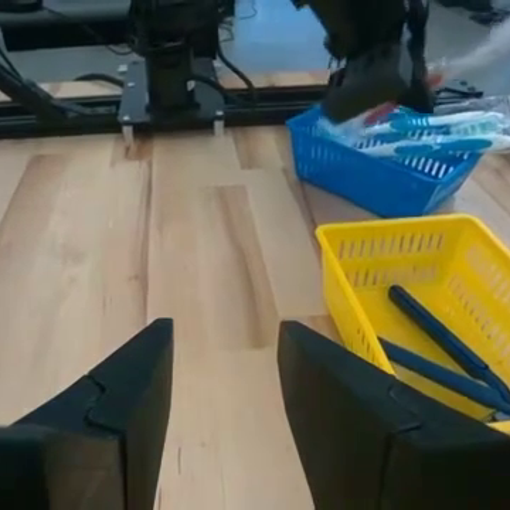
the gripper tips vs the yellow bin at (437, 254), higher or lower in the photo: lower
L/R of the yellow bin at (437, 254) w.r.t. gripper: right
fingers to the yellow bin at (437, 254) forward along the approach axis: 8 in
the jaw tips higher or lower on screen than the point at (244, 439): higher
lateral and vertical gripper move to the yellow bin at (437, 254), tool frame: 6 in right / 2 in down
